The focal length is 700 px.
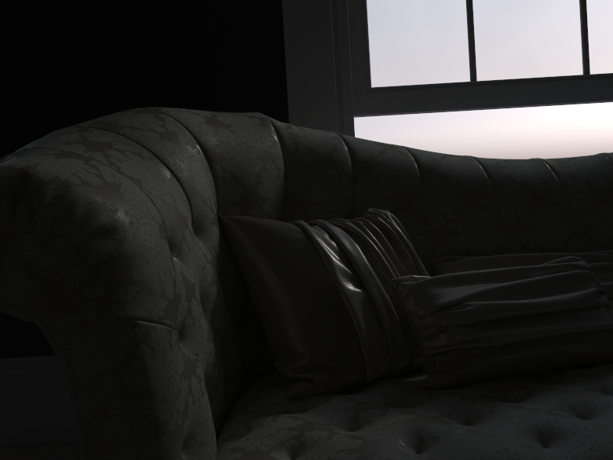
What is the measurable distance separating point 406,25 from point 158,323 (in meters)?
1.90

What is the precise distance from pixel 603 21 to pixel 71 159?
2.20m

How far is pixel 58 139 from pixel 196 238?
359 mm

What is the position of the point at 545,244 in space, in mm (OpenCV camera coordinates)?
(676, 41, 1975)

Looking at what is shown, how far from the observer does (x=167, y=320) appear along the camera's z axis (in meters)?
1.12

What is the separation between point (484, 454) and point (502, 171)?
1.14 metres

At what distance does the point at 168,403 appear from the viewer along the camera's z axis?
3.53ft

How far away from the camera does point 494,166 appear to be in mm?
2094

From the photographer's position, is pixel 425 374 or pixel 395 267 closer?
pixel 425 374

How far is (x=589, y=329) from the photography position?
4.99 ft

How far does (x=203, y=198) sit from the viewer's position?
61.6 inches

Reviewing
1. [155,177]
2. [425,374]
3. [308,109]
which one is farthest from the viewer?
[308,109]

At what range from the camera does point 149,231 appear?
1163 millimetres

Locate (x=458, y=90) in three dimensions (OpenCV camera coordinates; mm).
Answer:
(573, -525, 2614)

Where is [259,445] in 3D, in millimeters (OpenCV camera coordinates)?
(-81, 372, 1207)

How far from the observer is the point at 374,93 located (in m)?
2.62

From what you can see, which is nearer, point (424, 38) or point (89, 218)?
point (89, 218)

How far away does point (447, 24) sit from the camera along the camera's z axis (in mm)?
2632

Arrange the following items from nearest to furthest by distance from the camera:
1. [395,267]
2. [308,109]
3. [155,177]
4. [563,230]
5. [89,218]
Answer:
[89,218]
[155,177]
[395,267]
[563,230]
[308,109]

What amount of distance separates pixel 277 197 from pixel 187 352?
2.33ft

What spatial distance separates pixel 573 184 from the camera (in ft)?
6.69

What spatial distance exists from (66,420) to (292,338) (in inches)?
60.8
